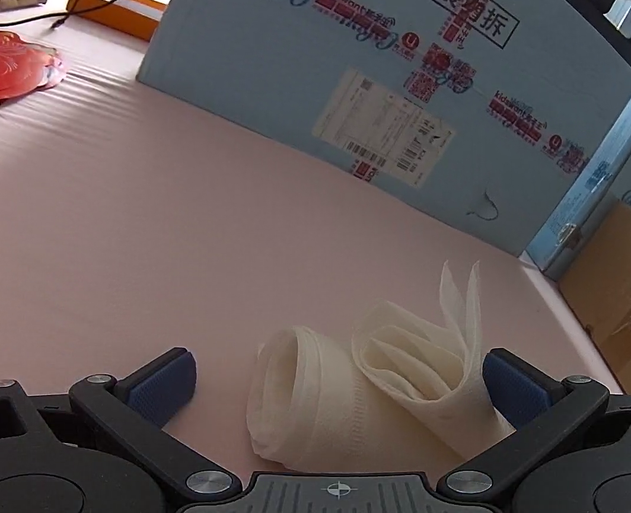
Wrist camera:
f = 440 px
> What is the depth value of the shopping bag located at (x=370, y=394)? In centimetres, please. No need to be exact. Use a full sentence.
The shopping bag located at (x=370, y=394) appears at a camera distance of 15 cm.
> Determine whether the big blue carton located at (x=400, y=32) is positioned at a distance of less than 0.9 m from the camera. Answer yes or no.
Yes
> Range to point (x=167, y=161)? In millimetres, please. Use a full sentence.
The distance between the lens and point (x=167, y=161) is 279 mm.
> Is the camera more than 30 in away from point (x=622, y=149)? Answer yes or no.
No
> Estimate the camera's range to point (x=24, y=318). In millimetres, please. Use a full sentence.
Relative to the camera, point (x=24, y=318) sits at a depth of 134 mm.
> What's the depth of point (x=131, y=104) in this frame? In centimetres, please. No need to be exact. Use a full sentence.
Seen from the camera, point (x=131, y=104) lies at a depth of 32 cm.
